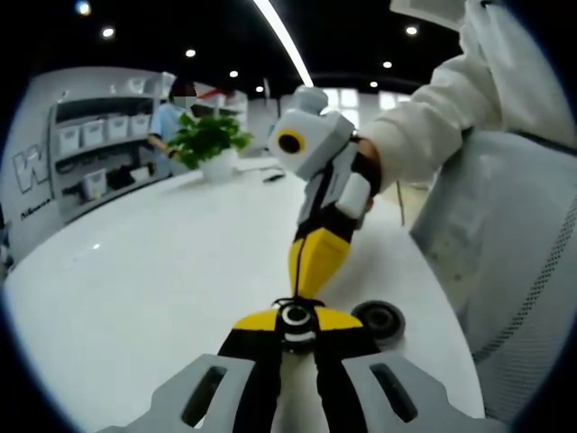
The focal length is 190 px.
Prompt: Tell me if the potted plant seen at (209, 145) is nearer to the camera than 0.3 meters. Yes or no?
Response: No

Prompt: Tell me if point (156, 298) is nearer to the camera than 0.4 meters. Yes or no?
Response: Yes

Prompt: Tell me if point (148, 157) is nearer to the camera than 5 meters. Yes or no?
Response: Yes

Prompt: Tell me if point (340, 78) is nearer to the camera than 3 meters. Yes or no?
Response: No

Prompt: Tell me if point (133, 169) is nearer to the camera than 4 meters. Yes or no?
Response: Yes

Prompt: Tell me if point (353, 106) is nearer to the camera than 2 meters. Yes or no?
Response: No

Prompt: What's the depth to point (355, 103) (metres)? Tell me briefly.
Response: Point (355, 103) sits about 4.22 meters away.

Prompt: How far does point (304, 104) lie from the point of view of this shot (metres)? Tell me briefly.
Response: 0.16 meters from the camera.

